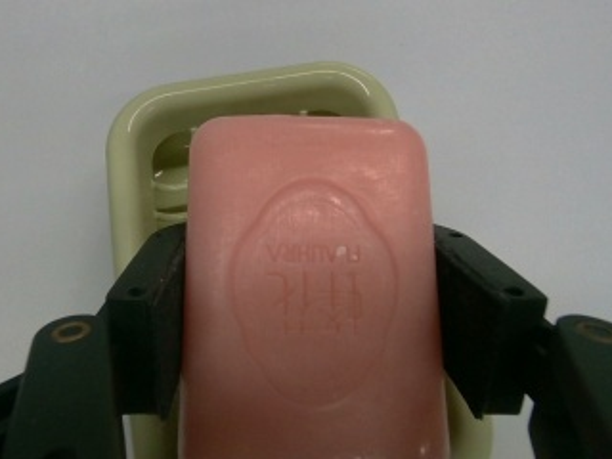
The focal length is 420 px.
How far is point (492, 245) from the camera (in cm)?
14.3
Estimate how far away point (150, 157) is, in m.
0.126
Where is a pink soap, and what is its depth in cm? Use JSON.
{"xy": [312, 368], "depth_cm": 7.6}
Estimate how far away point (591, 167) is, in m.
0.152
